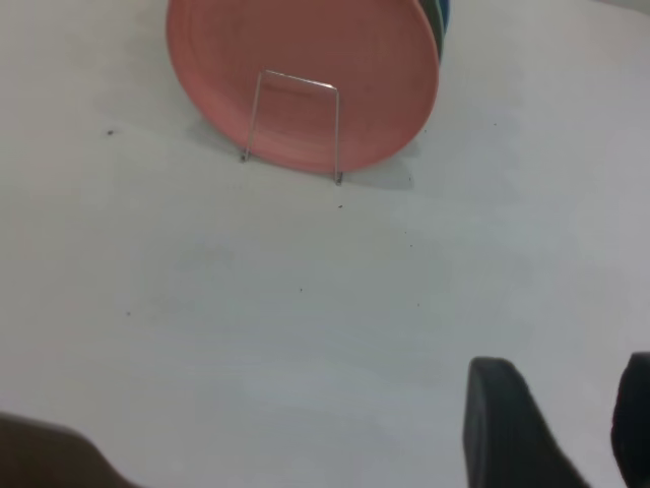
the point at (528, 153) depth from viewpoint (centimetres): 56.9
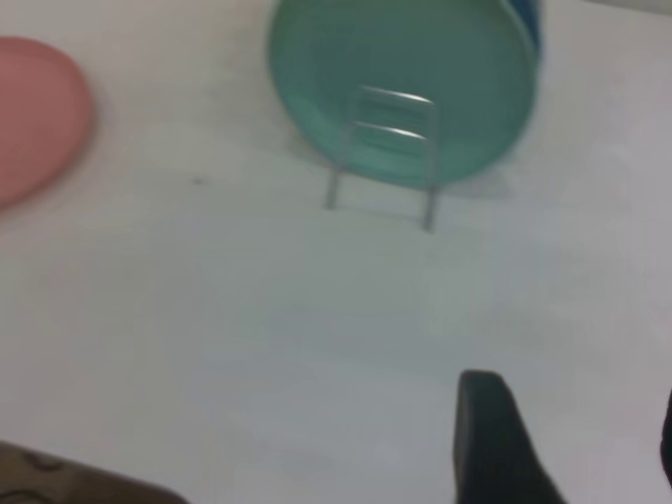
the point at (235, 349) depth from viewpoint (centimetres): 47.1
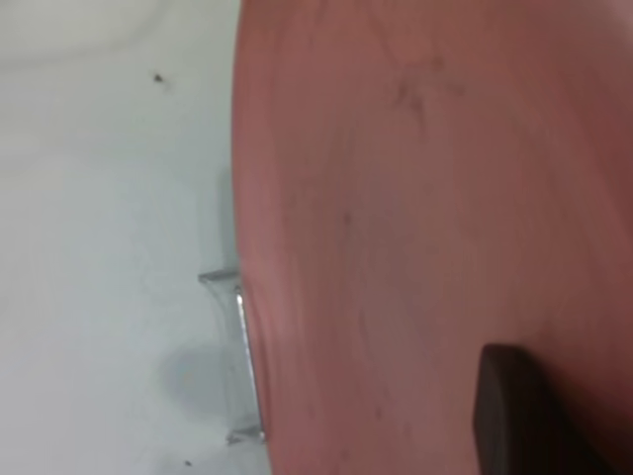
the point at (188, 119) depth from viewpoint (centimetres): 35.5
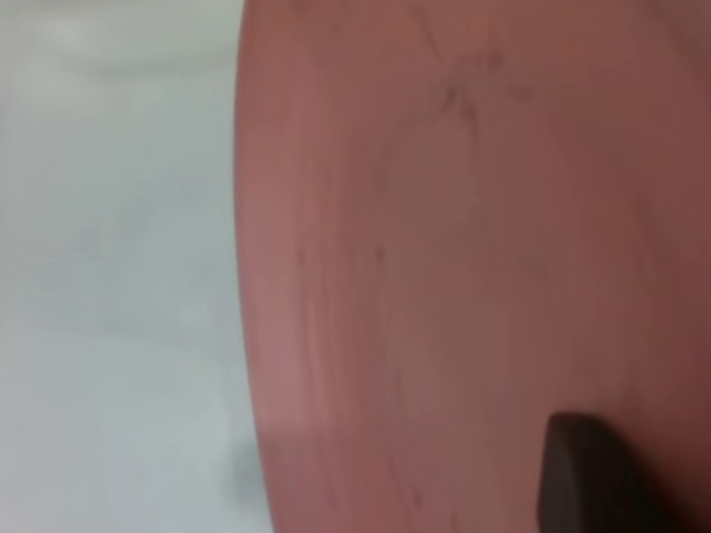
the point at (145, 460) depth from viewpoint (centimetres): 28.8
